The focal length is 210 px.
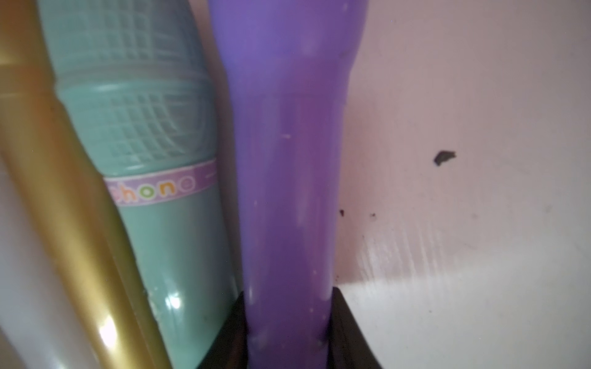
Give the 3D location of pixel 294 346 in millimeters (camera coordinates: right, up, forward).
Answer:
(3, -47, 65)

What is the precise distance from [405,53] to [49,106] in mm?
125

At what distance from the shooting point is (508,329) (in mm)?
95

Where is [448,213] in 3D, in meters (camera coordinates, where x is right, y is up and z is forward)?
(0.069, -0.012, 0.089)

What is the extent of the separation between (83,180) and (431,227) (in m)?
0.14

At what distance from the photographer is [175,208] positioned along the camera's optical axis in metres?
0.07

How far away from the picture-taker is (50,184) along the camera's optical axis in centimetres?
7.2

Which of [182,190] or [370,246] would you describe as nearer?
[182,190]

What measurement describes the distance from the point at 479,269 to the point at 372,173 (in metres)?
0.06

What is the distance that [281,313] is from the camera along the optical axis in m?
0.06

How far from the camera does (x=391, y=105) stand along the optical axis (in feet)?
0.27

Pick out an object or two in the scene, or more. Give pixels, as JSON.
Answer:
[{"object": "purple microphone", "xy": [287, 160]}]

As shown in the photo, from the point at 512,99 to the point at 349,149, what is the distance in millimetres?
61

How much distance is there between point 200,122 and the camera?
2.58 inches

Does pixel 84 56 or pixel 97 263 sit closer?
pixel 84 56

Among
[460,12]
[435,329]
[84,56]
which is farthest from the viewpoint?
[435,329]

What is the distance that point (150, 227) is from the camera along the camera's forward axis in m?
0.07

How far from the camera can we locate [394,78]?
0.265ft
